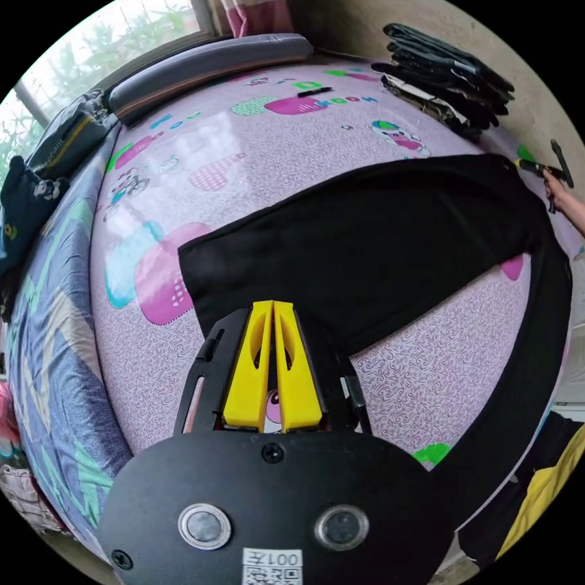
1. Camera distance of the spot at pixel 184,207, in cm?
32 cm
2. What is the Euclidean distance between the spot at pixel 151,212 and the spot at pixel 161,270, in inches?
6 in
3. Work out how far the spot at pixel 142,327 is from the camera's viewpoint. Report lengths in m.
0.26 m
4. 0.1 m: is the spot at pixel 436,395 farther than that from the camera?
Yep
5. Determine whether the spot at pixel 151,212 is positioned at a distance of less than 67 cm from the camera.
Yep
